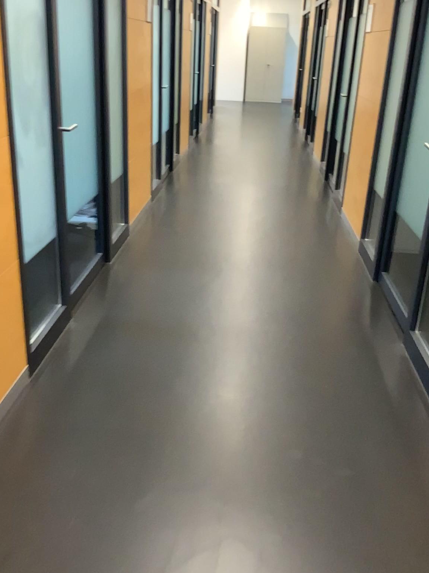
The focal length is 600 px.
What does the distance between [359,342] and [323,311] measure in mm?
392

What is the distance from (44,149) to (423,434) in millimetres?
2107

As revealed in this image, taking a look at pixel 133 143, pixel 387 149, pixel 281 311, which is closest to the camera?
pixel 281 311

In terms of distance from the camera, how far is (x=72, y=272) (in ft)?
12.2

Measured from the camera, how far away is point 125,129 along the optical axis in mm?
4509

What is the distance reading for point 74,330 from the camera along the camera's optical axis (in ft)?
10.3

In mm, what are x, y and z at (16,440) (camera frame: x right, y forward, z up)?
(-759, 2285, -586)

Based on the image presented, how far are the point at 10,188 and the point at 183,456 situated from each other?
1245 mm

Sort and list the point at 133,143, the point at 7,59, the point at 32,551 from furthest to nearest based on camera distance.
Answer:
the point at 133,143, the point at 7,59, the point at 32,551

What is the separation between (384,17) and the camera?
13.8 ft

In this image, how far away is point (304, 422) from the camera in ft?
8.14

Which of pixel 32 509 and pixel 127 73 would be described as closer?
pixel 32 509

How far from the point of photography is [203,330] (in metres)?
3.20

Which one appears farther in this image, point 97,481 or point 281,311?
point 281,311

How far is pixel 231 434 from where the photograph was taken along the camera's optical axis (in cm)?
239

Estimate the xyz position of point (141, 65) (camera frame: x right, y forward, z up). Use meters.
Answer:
(-0.57, 4.66, 1.74)

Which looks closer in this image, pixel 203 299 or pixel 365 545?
pixel 365 545

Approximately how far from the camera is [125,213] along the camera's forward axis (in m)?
4.70

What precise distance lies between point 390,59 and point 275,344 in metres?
2.26

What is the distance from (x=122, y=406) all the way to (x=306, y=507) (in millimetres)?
895

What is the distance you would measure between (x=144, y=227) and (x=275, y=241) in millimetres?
1100

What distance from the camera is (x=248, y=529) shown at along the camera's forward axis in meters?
1.92

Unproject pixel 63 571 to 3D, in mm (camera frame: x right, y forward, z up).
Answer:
(-439, 1742, -827)
